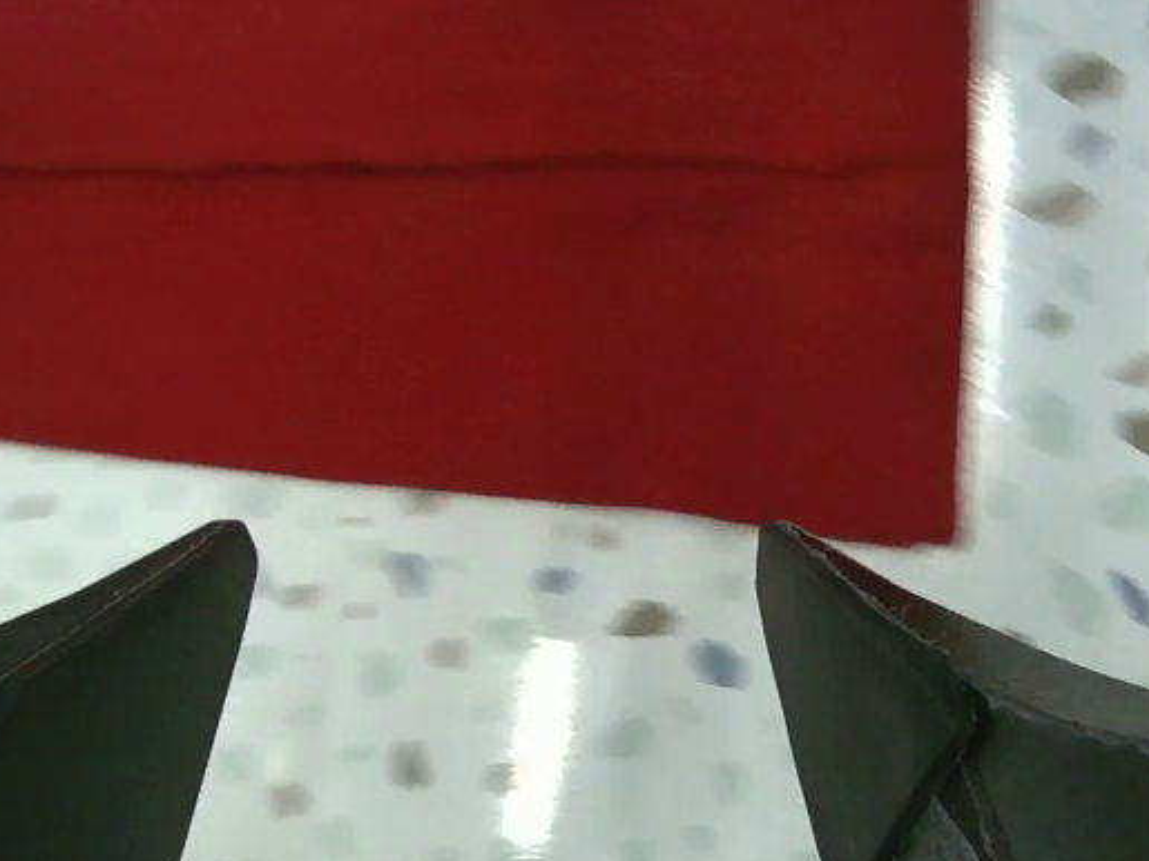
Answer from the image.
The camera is 277 mm above the tabletop.
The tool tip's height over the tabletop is 132 mm.
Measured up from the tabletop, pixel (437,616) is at 0 mm.
